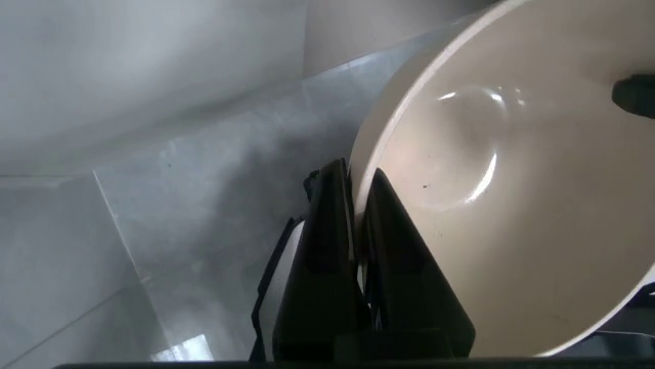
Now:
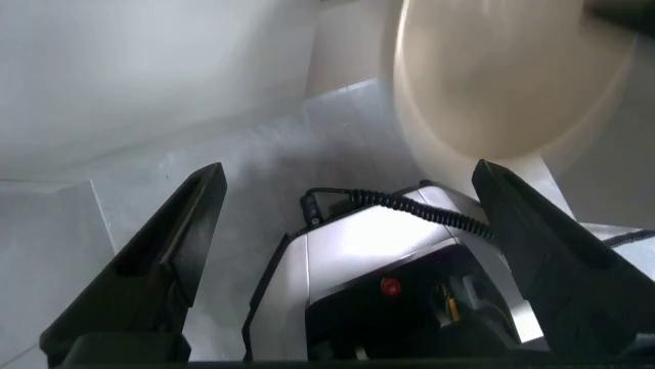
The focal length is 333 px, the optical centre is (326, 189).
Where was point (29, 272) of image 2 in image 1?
[38, 266]
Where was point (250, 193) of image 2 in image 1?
[254, 178]
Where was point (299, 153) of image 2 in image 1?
[302, 135]
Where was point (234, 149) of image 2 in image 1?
[236, 134]
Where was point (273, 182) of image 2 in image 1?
[277, 167]
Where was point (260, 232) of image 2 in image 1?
[266, 217]
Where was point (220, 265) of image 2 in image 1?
[228, 252]
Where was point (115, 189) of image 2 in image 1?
[118, 180]
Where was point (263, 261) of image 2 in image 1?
[271, 246]
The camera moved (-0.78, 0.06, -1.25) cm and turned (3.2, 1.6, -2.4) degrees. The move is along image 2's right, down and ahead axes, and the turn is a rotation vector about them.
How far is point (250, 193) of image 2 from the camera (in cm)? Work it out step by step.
Match in image 1: (254, 178)
Lens distortion: small
Without the rotation = (254, 178) rotated by (-3.2, -1.6, 2.4) degrees = (244, 193)
Parallax in x = 244 - 250 = -6 px, too small to triangulate
Depth by eye ~ 68.0 cm
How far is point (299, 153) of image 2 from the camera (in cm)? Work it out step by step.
Match in image 1: (302, 135)
Lens distortion: small
Without the rotation = (302, 135) rotated by (-3.2, -1.6, 2.4) degrees = (295, 153)
Parallax in x = 295 - 299 = -4 px, too small to triangulate
Depth by eye ~ 69.9 cm
